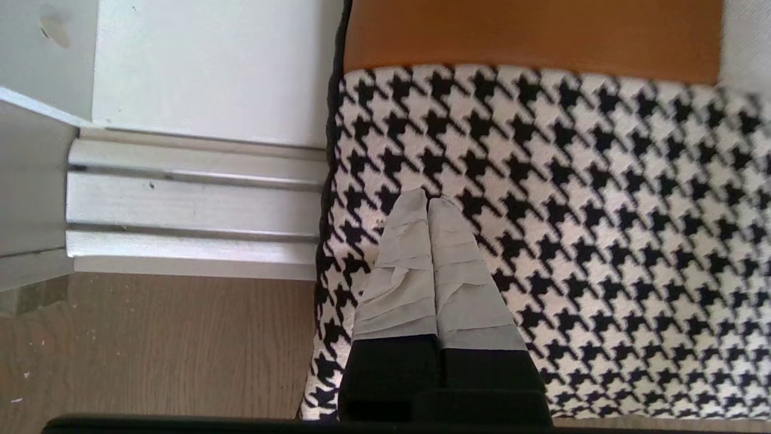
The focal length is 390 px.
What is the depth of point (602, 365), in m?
0.240
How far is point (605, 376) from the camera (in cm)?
24.3
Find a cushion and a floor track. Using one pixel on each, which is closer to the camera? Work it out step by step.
Cushion: pixel (541, 241), depth ≈ 21.6 cm
Floor track: pixel (192, 205), depth ≈ 28.7 cm
Compare the depths: 21.6 < 28.7
Closer to the camera: cushion
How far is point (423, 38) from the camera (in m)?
0.215
